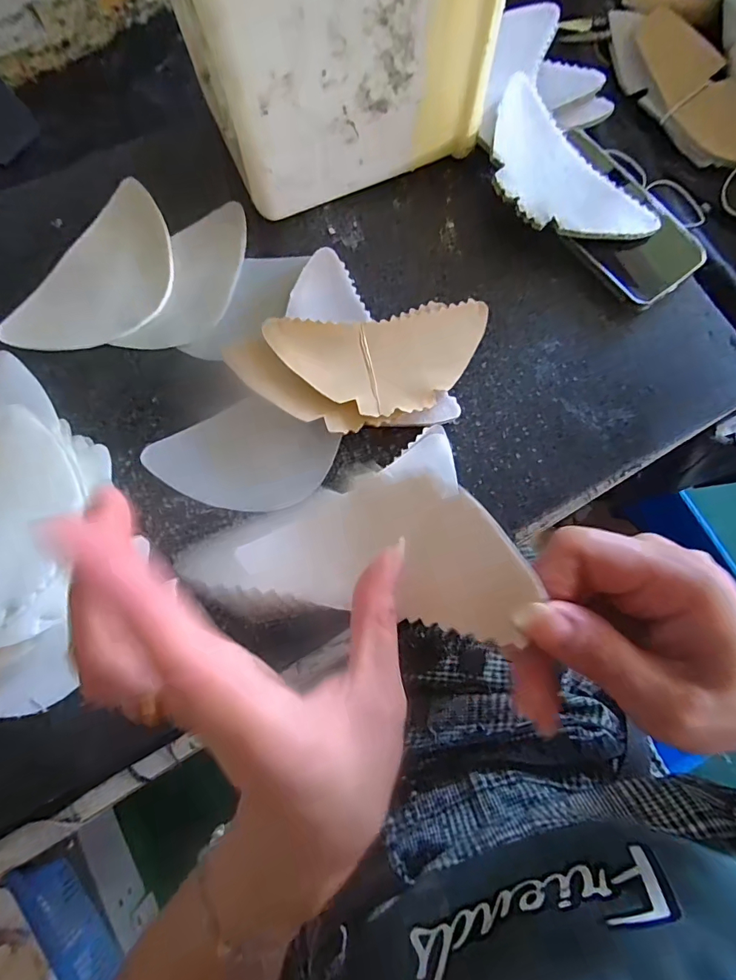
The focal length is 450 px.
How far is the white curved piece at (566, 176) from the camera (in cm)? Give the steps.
Edge pixels: (509, 79), (653, 234)
True span ~ 14.9 cm
Span in pixels = sqrt((653 - 509)**2 + (234 - 79)**2) = 212 px
Depth = focal length * true span / span in pixels = 450 * 14.9 / 212 = 31.6 cm
